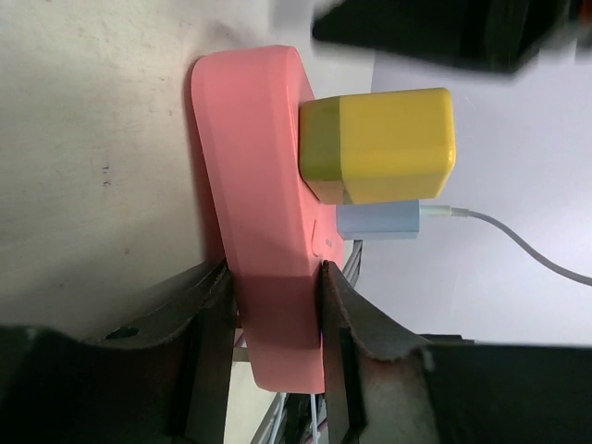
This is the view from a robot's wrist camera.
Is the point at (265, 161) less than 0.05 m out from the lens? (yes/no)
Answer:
No
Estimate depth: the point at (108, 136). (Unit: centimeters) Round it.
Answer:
8 cm
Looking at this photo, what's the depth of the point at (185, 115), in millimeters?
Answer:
111 mm
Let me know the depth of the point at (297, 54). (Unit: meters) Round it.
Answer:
0.11 m
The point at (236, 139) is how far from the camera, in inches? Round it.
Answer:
4 in
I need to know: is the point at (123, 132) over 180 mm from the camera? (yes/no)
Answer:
No
